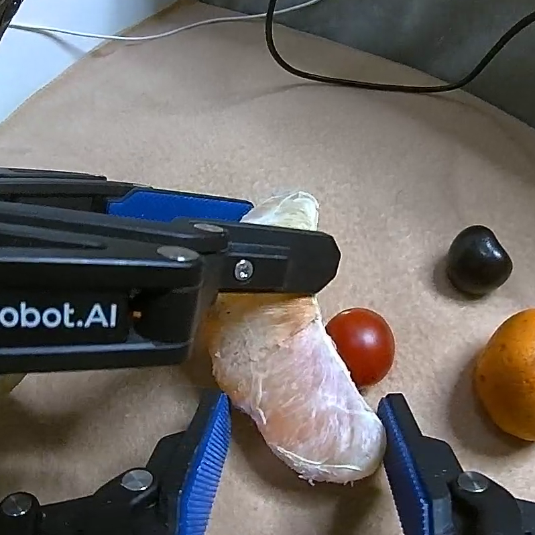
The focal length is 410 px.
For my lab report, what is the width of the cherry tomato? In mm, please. Maybe 18 mm.
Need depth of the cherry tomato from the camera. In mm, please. The cherry tomato sits about 122 mm away.
